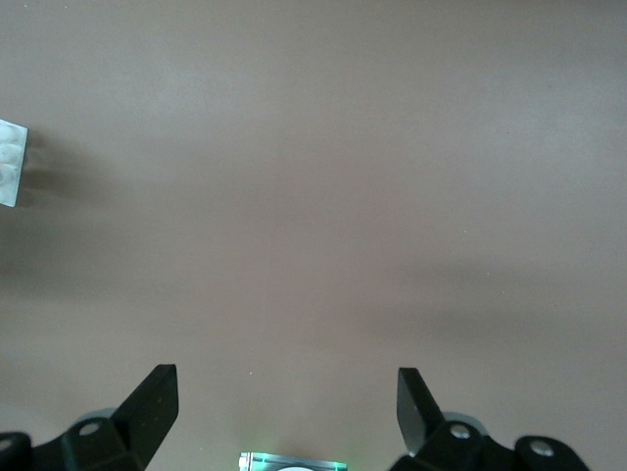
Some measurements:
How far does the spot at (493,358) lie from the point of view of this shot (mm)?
632 mm
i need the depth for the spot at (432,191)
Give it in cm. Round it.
58 cm
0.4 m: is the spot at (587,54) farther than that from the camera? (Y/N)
Y
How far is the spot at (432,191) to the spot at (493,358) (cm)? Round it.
30 cm
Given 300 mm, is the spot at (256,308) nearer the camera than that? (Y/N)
N
